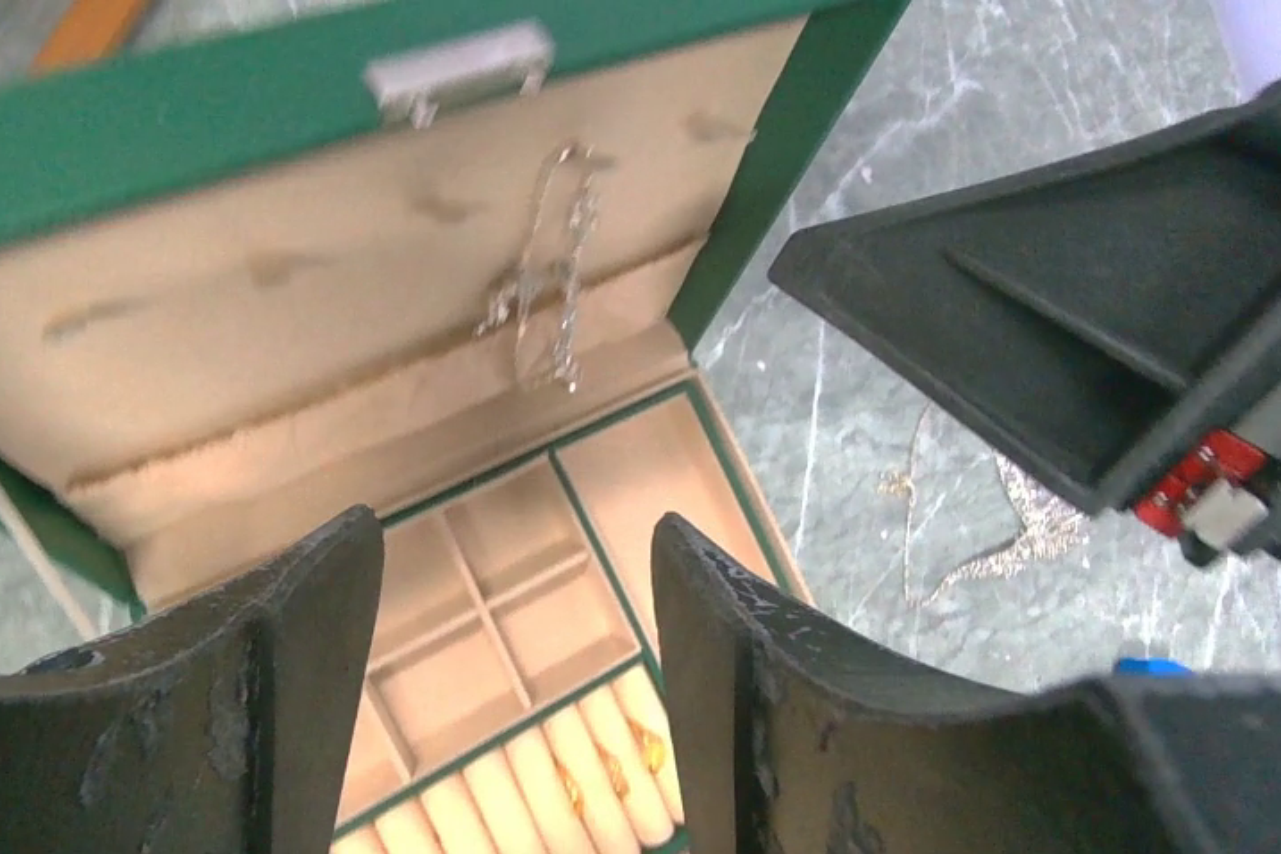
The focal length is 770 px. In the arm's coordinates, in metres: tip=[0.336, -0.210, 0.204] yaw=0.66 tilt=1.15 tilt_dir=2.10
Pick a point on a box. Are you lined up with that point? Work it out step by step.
Box: at (188, 259)
Going straight down, the gripper lands at: (418, 570)
Error right in the picture ≈ -0.067 m
Error up in the picture ≈ 0.053 m
Picture right, in the arm's axes = (cos(yaw), sin(yaw)) = (cos(0.66), sin(0.66)) = (0.790, 0.613)
Picture up, in the arm's axes = (-sin(yaw), cos(yaw)) = (-0.613, 0.790)
Move = error right * picture right + error up * picture up = -0.067 * (0.790, 0.613) + 0.053 * (-0.613, 0.790) = (-0.085, 0.001) m
New position = tip + move = (0.336, -0.210) + (-0.085, 0.001) = (0.251, -0.209) m
Length of the move = sqrt((-0.085)^2 + 0.001^2) = 0.085 m
Lined up (within 0.02 m)? 0.085 >= 0.02, so no
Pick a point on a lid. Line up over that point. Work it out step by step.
Lid: at (45, 222)
Going straight down, the gripper lands at: (418, 570)
Error right in the picture ≈ -0.078 m
Error up in the picture ≈ 0.036 m
Picture right, in the arm's axes = (cos(yaw), sin(yaw)) = (cos(0.66), sin(0.66)) = (0.790, 0.613)
Picture up, in the arm's axes = (-sin(yaw), cos(yaw)) = (-0.613, 0.790)
Move = error right * picture right + error up * picture up = -0.078 * (0.790, 0.613) + 0.036 * (-0.613, 0.790) = (-0.084, -0.019) m
New position = tip + move = (0.336, -0.210) + (-0.084, -0.019) = (0.252, -0.229) m
Length of the move = sqrt((-0.084)^2 + (-0.019)^2) = 0.086 m
Lined up before the move (within 0.02 m)? 0.086 >= 0.02, so no
